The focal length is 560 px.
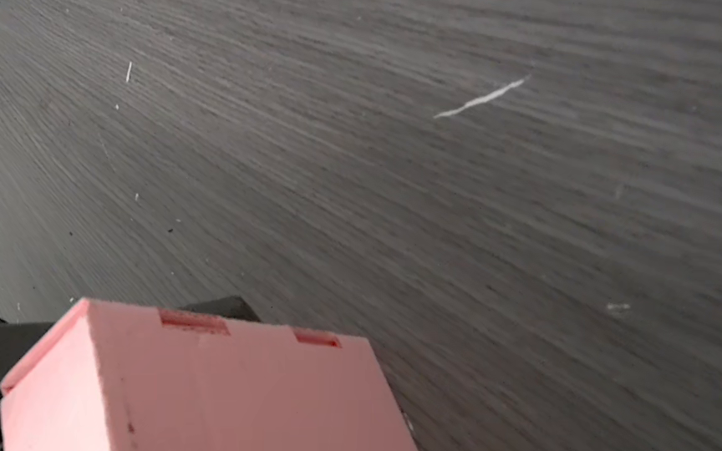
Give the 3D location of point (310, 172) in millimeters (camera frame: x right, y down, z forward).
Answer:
(-19, -17, 203)

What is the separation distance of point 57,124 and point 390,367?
263mm

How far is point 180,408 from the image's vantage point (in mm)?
98

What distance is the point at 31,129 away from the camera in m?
0.34

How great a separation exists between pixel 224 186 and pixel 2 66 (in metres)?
0.30

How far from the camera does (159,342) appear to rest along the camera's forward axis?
103 mm

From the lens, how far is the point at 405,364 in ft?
0.56

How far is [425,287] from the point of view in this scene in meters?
0.17

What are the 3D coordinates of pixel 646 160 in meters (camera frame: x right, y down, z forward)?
(0.059, -0.013, 0.153)

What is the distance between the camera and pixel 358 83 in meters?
0.20

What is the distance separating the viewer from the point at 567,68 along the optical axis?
0.17 m

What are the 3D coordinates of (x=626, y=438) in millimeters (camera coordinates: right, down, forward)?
(54, 44, 144)

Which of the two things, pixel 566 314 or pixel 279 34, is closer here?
pixel 566 314

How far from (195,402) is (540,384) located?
88mm

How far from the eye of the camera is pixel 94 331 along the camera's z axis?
9.1 cm

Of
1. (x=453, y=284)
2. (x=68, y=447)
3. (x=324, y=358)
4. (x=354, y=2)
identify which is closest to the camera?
(x=68, y=447)

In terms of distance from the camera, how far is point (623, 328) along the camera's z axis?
14.8cm

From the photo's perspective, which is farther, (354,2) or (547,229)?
(354,2)

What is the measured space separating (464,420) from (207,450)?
8.2 cm

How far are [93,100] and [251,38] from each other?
0.12m

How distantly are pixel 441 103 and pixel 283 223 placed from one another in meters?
0.06

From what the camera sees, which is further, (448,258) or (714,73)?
(448,258)

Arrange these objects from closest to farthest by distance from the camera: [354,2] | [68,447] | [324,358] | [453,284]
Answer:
1. [68,447]
2. [324,358]
3. [453,284]
4. [354,2]
